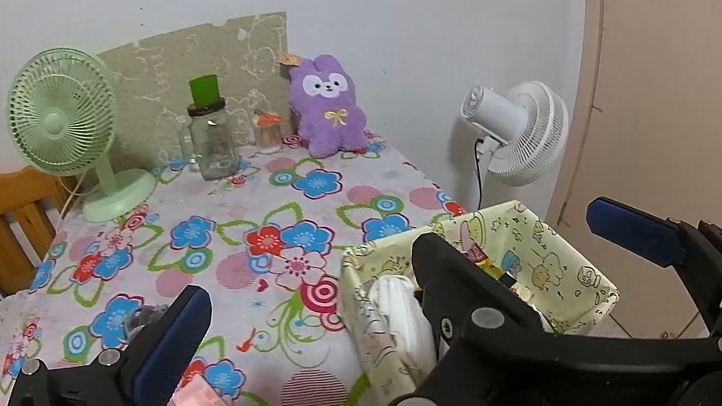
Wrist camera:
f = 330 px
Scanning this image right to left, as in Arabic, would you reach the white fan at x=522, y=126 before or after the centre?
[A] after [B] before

[B]

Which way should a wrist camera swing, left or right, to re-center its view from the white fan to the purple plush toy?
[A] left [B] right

[A]

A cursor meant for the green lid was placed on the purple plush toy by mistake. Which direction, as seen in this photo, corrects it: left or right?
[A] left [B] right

[A]

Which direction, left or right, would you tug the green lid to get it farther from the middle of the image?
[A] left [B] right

[A]

